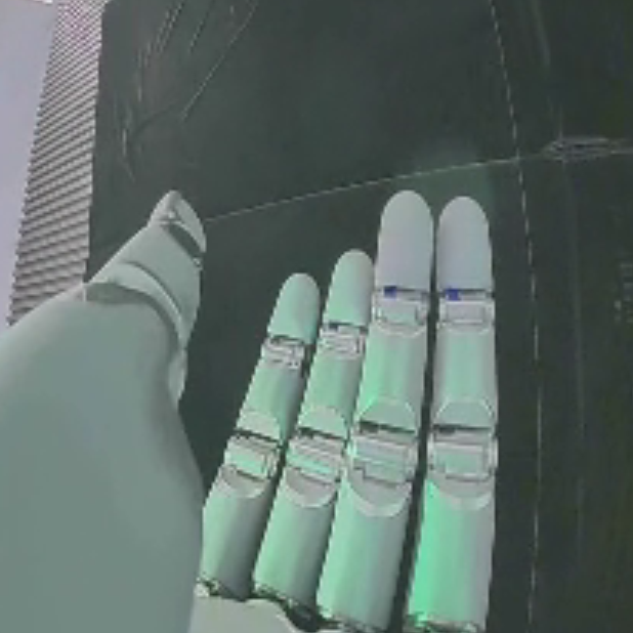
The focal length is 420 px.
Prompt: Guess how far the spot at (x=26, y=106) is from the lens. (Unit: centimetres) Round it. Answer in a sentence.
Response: The spot at (x=26, y=106) has a depth from the camera of 137 cm.

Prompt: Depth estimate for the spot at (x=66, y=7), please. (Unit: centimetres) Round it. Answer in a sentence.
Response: The distance between the lens and the spot at (x=66, y=7) is 130 cm.

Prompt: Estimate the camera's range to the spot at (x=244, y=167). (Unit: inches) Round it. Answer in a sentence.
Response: The camera is separated from the spot at (x=244, y=167) by 33 in.

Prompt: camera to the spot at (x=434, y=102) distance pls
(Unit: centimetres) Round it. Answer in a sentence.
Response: From the lens, the spot at (x=434, y=102) is about 67 cm away.

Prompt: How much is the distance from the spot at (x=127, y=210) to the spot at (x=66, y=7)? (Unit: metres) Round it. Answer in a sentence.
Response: The distance of the spot at (x=127, y=210) from the spot at (x=66, y=7) is about 0.96 m.

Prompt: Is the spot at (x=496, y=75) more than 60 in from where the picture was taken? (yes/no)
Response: No.

